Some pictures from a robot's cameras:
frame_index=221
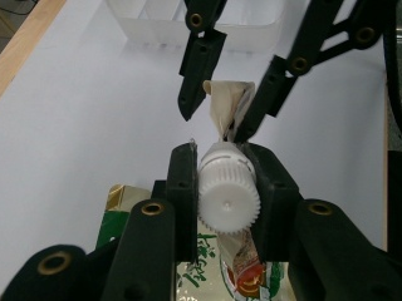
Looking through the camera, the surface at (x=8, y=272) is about 27.3 cm away.
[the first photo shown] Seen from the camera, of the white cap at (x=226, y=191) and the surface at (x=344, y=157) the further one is the surface at (x=344, y=157).
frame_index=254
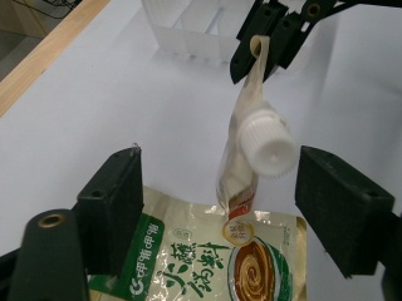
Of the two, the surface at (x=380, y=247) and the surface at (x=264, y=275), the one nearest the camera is the surface at (x=380, y=247).
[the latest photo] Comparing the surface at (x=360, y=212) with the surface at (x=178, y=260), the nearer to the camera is the surface at (x=360, y=212).
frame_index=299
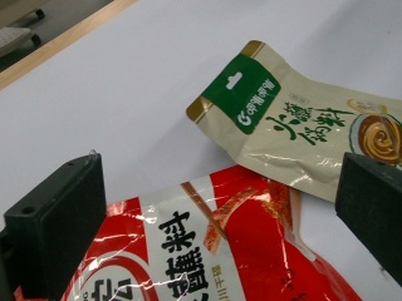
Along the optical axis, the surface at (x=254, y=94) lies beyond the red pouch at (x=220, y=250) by 5.7 cm.
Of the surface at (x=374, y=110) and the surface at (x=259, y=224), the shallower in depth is the surface at (x=259, y=224).
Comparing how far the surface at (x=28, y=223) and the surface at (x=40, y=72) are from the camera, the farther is the surface at (x=40, y=72).
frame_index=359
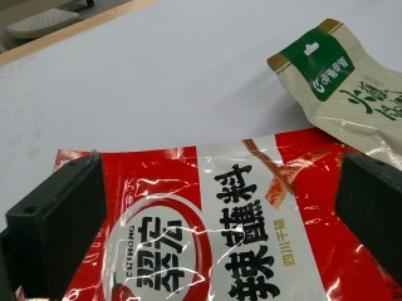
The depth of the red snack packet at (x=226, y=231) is 16.6 cm.
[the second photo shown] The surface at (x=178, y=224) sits 26.3 cm from the camera.
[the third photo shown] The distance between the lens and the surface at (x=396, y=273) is 7.4 cm.
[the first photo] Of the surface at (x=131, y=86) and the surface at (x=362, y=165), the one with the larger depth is the surface at (x=131, y=86).
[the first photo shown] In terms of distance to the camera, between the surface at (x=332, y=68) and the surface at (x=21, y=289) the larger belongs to the surface at (x=332, y=68).
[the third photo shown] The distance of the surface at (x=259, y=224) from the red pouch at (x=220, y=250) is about 3.0 cm.
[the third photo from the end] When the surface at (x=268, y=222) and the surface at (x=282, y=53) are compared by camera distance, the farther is the surface at (x=268, y=222).
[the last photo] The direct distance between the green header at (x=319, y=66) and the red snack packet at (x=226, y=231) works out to 14.9 cm.
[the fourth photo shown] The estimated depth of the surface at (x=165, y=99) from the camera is 25.8 cm.
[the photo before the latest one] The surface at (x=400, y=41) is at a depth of 27.2 cm.
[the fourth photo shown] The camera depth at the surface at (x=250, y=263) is 15.2 cm.
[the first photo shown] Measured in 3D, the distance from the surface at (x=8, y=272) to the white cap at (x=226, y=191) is 30.4 cm.
